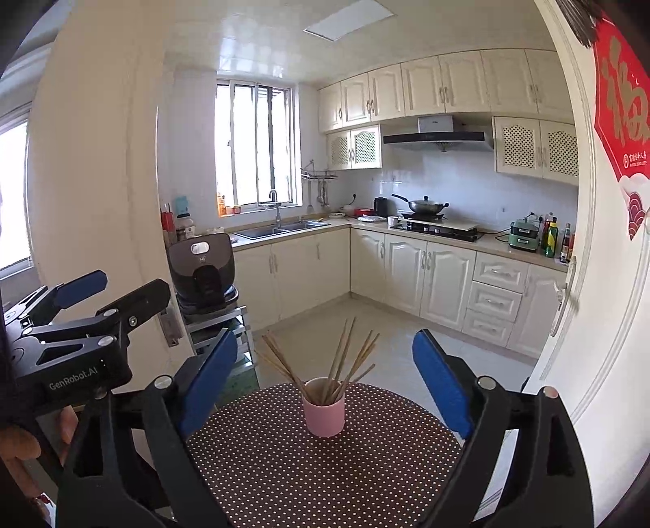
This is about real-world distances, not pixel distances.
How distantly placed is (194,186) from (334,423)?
201.9cm

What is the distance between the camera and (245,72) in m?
1.78

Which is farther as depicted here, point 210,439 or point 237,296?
point 237,296

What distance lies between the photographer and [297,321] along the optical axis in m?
2.15

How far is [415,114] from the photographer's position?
5.557 feet

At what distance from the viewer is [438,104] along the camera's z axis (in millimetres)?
1508

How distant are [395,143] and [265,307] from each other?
171.0cm

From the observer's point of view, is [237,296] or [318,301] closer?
[237,296]

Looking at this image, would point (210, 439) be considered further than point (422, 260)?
No

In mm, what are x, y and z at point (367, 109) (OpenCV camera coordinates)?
(407, -1474, 2016)

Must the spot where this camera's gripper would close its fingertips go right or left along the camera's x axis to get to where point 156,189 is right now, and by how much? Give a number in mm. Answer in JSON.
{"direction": "left", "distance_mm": 329}

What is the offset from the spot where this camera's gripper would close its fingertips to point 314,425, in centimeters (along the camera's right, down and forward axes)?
(-2.0, 27.4, 28.2)

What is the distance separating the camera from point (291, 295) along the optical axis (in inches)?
81.54

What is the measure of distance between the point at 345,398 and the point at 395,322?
165.0cm

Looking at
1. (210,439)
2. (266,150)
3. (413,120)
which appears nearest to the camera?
(210,439)

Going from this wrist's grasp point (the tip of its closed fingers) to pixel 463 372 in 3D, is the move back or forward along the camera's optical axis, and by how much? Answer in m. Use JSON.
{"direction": "back", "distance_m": 0.042}

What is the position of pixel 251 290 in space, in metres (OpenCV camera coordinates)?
(-0.541, 0.188, 1.809)

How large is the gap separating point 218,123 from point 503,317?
2854mm

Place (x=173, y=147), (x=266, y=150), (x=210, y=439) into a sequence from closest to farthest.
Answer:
1. (x=210, y=439)
2. (x=173, y=147)
3. (x=266, y=150)

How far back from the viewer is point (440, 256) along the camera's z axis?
1.74m

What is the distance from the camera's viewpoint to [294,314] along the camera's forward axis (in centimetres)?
214.2

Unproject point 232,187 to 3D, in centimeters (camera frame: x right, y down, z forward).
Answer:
(-85.5, -71.9, 215.0)

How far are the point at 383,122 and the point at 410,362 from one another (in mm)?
2044

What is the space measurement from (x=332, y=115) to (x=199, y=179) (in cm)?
153.7

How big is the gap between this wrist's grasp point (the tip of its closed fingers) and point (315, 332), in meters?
1.93

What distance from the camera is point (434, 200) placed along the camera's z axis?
2.18 meters

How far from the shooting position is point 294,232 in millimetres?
1992
